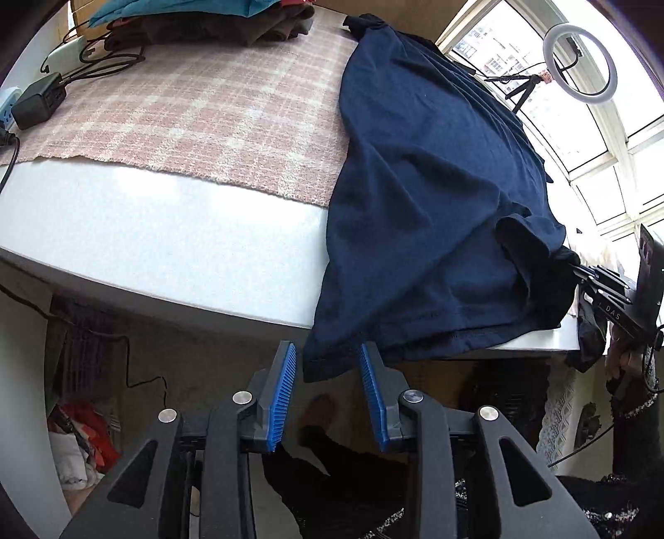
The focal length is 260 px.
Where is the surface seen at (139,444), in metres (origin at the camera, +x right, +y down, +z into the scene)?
(-0.054, 0.047, 0.046)

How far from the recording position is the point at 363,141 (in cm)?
19.1

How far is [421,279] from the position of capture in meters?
0.169

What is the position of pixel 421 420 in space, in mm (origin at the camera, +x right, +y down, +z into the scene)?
(27, 40, 62)

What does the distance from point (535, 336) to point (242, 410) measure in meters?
0.346

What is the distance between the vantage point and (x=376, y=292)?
0.154 metres

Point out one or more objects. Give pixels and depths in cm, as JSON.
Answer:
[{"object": "bench", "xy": [145, 231], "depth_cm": 12.4}]

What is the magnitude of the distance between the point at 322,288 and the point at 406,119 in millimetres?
216

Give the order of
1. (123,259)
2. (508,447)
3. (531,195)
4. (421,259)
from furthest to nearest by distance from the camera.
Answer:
(531,195) → (421,259) → (123,259) → (508,447)

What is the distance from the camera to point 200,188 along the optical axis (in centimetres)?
14.2

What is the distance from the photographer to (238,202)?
0.150 metres

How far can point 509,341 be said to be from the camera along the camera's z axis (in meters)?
0.215

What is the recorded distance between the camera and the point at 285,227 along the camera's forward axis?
158 millimetres

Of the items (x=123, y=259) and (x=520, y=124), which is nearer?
(x=123, y=259)

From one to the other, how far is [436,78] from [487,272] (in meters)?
0.345

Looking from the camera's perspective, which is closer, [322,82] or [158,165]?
[158,165]

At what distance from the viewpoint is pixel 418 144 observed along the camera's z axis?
0.220 metres

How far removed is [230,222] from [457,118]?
0.352 m
